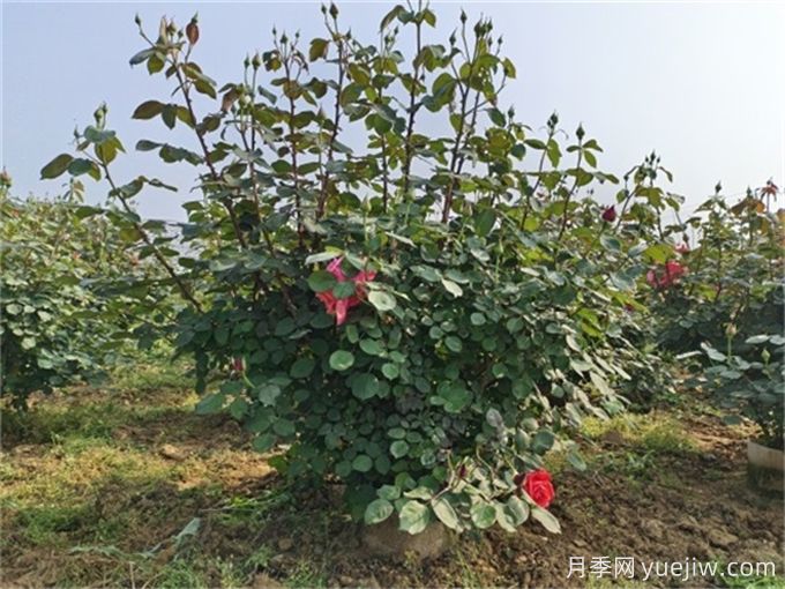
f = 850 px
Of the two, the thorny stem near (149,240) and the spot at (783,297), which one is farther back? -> the spot at (783,297)
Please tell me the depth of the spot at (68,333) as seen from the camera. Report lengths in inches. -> 125.6 in
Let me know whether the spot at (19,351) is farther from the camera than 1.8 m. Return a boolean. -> true
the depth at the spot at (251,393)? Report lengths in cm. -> 197.1 cm
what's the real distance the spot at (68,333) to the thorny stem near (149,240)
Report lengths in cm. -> 124.7 cm
